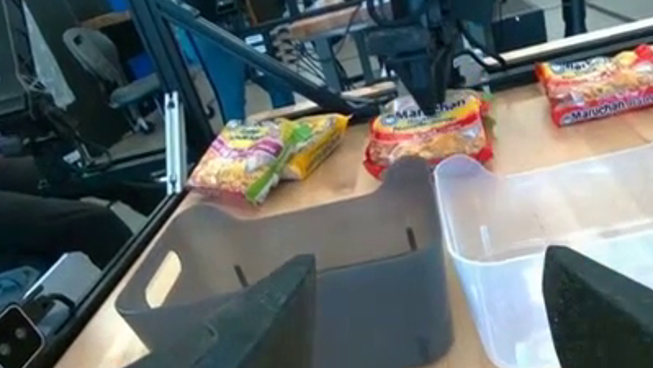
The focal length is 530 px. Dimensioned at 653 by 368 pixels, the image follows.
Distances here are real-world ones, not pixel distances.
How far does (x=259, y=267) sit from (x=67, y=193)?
549 millimetres

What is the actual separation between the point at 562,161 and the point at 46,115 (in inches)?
26.42

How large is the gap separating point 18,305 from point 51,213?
35.28 inches

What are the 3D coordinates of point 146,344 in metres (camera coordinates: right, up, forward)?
(-0.101, -0.091, 0.310)

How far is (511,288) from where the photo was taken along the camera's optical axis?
9.78 inches

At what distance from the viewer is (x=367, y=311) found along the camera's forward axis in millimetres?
293

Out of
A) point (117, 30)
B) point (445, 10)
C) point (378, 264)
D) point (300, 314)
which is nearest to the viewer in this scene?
point (300, 314)

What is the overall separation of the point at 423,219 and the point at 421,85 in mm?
183

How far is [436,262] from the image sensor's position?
282 mm

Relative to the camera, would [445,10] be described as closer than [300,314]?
No

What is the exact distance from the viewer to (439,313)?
0.298 meters

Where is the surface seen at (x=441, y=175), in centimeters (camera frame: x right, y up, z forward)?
(7.7, 0.5, 35.0)

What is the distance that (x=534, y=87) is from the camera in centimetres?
68.0

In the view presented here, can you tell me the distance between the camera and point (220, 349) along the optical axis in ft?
0.223

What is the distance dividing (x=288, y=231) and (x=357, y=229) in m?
0.055

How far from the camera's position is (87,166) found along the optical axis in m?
0.866

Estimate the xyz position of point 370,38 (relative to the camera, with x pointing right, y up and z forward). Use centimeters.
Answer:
(4.3, 13.8, 50.6)

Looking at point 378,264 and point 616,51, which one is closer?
point 378,264

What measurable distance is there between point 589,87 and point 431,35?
18.5 centimetres

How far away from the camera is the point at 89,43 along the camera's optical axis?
11.026 ft

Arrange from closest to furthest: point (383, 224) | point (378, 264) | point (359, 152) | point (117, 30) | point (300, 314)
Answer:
point (300, 314) < point (378, 264) < point (383, 224) < point (359, 152) < point (117, 30)

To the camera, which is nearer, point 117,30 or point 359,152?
point 359,152

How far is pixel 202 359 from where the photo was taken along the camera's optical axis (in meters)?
0.066
